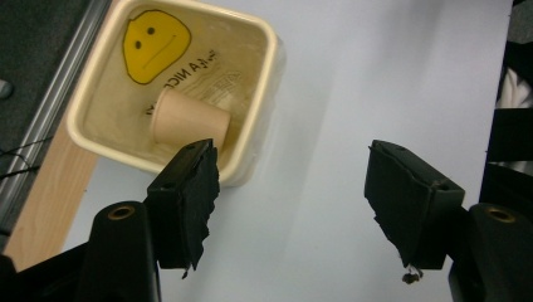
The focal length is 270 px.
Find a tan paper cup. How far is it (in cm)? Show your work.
Pixel: (189, 121)
Opposite edges: (154, 113), (227, 131)
Size in pixels = √((227 - 154)² + (131 - 113)²) = 75 px
Real size ≈ 8.4 cm
Depth = focal length × real size / size in pixels = 270 × 8.4 / 75 = 30.2 cm
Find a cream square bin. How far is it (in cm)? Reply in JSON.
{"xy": [226, 71], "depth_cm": 34.6}
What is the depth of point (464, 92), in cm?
36.5
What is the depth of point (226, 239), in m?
0.35
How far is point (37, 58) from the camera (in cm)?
123.9
